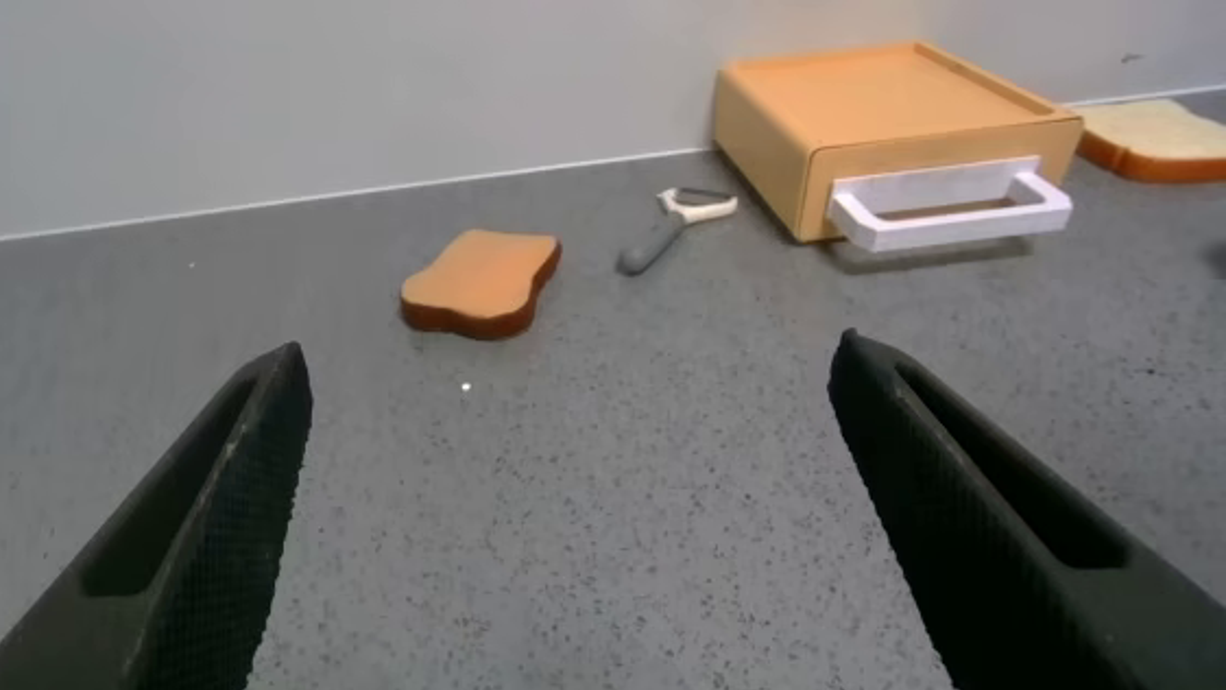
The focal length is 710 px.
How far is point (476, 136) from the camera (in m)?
0.668
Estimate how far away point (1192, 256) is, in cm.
48.0
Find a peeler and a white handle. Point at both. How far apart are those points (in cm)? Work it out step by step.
Peeler: pixel (694, 206), depth ≈ 57.3 cm
White handle: pixel (917, 188), depth ≈ 50.2 cm
Difference in the image plane ≈ 14.3 cm
Depth difference = 57.3 - 50.2 = 7.1 cm
Straight-line distance = √(difference in the image plane² + depth difference²) = √(14.3² + 7.1²) = 16.0 cm
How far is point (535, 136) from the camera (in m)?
0.672
